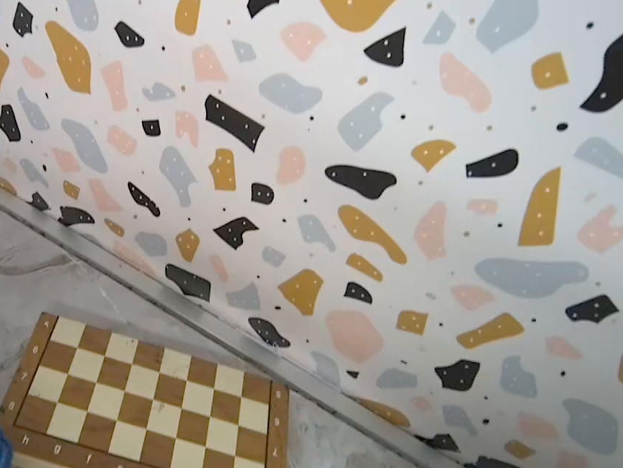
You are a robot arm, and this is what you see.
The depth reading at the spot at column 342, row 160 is 0.403 meters.
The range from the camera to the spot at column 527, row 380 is 0.475 meters.
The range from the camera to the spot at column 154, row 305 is 0.512 meters.
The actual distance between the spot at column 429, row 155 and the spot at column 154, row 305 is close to 0.302 meters.
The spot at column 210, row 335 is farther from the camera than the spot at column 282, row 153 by 0.098 meters.
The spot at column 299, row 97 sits 0.383 meters from the camera.
